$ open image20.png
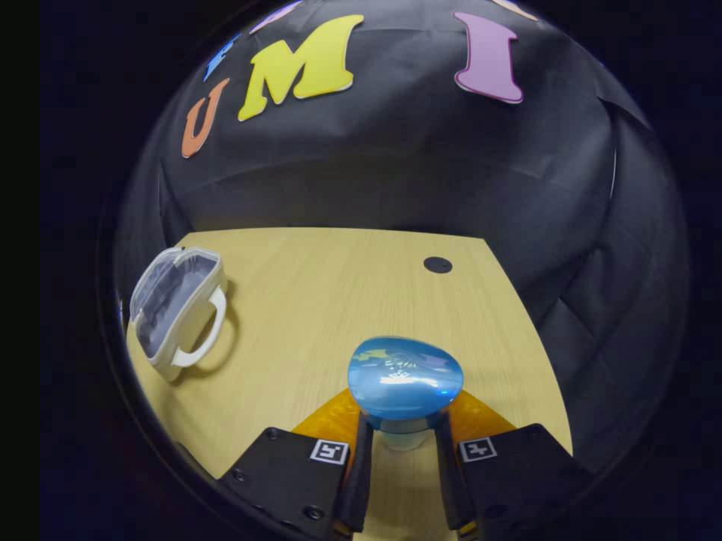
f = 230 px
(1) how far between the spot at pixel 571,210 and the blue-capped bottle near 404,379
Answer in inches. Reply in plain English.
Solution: The spot at pixel 571,210 and the blue-capped bottle near 404,379 are 24.8 in apart.
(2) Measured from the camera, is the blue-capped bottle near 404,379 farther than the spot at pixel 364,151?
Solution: No
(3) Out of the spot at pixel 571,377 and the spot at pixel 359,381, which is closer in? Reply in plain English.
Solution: Between the spot at pixel 571,377 and the spot at pixel 359,381, the one that comes first in depth is the spot at pixel 359,381.
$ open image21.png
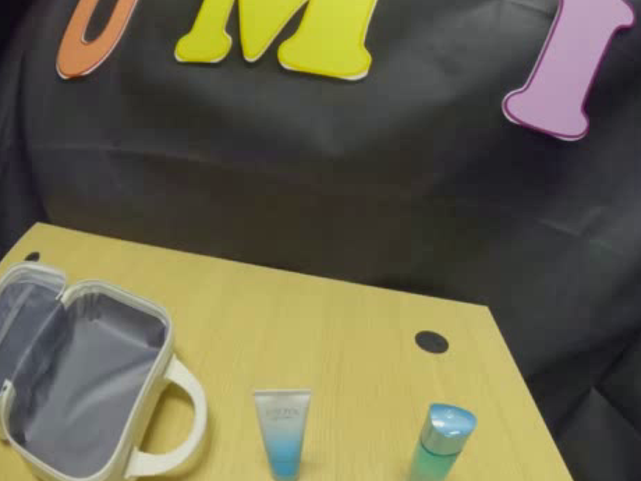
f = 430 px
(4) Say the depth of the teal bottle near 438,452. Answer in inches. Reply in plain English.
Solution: The teal bottle near 438,452 has a depth from the camera of 11.6 in.
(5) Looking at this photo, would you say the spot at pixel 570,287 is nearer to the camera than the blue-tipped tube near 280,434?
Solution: No
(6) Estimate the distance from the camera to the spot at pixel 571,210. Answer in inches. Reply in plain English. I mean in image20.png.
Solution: The range from the camera to the spot at pixel 571,210 is 14.3 in.
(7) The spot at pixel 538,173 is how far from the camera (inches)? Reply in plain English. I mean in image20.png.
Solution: The range from the camera to the spot at pixel 538,173 is 13.5 in.
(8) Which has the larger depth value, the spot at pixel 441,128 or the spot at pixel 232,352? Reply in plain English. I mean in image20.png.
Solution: Between the spot at pixel 441,128 and the spot at pixel 232,352, the object deeper in the scene is the spot at pixel 441,128.
